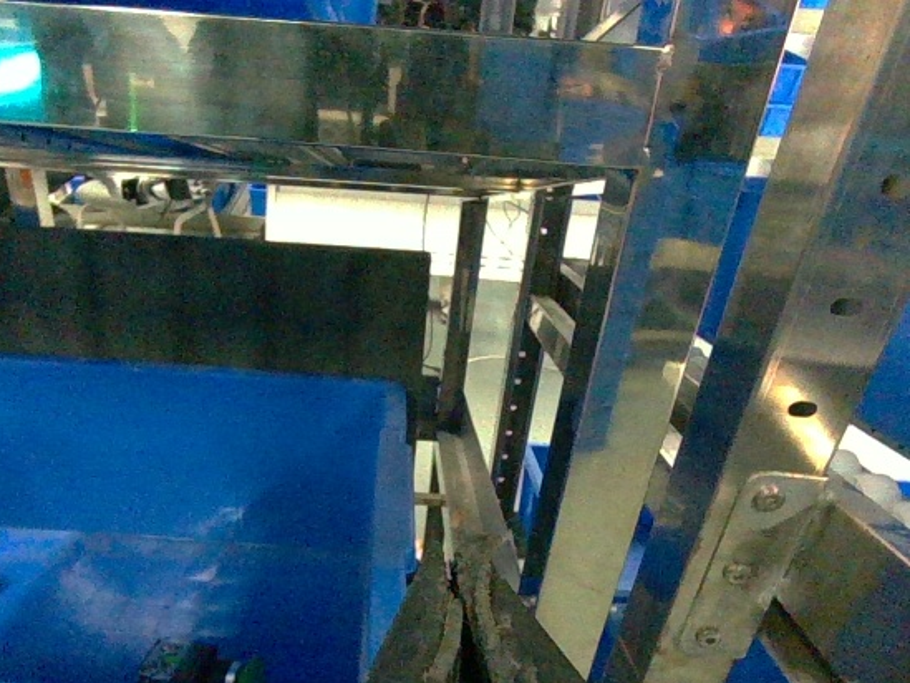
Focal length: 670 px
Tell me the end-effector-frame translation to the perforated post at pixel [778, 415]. right: 16.8 centimeters, down: 8.6 centimeters, forward: 19.1 centimeters
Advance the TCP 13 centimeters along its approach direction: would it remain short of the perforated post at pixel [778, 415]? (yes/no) yes
